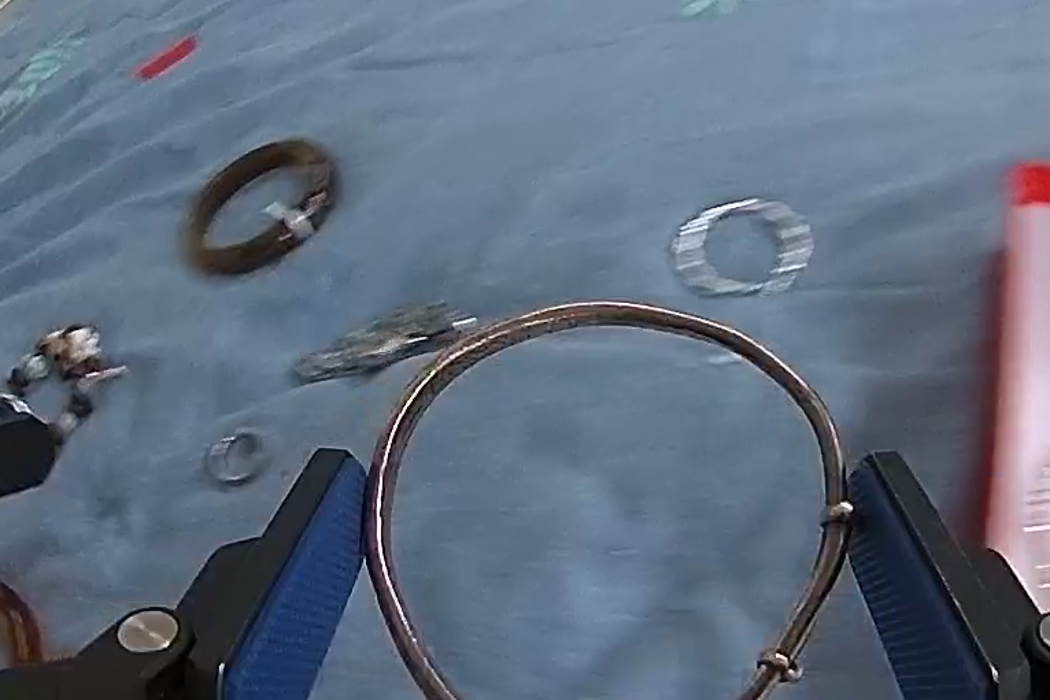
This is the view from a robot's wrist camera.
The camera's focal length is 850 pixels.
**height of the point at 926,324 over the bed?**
~0.0 centimetres

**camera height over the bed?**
~20.1 centimetres

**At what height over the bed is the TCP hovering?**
~8.6 centimetres

